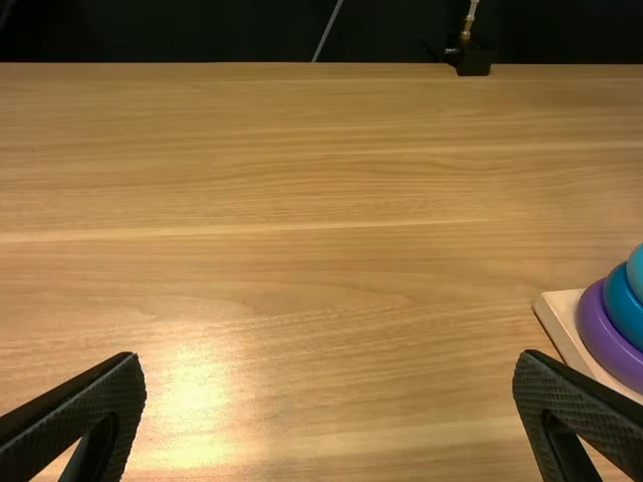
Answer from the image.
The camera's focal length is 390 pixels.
**The spot at pixel (22, 64) farther than the spot at pixel (618, 332) by?
1: 19.2 cm
2: 32.3 cm
3: 54.3 cm
4: 91.3 cm**
2: 32.3 cm

**how far past the spot at pixel (87, 346) is the spot at pixel (267, 254), depth-wise
1: 6.0 cm
2: 3.2 cm**
1: 6.0 cm

**Between the spot at pixel (572, 329) and the spot at pixel (268, 51), what's closest to the camera?
1: the spot at pixel (572, 329)
2: the spot at pixel (268, 51)**
1: the spot at pixel (572, 329)

**Determine whether the spot at pixel (103, 249) is located at a distance greater than 60 cm from the camera.
1: Yes
2: No**
2: No

